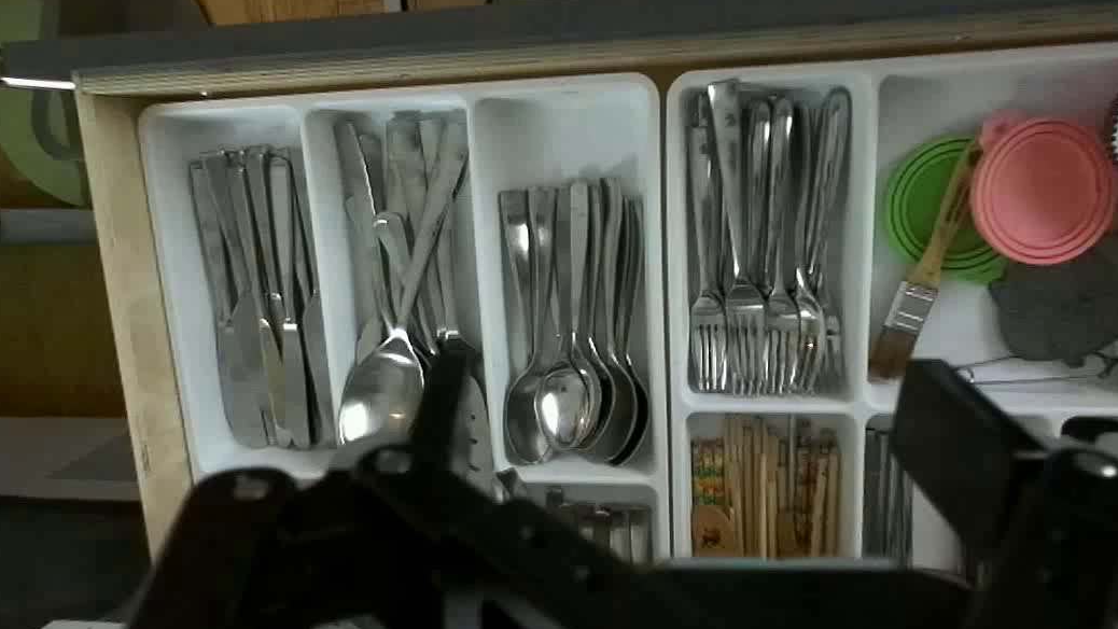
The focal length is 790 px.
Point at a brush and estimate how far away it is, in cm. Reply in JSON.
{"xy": [917, 294], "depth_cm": 52.5}
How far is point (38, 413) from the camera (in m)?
1.560
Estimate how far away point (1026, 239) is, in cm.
49.2
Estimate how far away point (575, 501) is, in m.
0.608
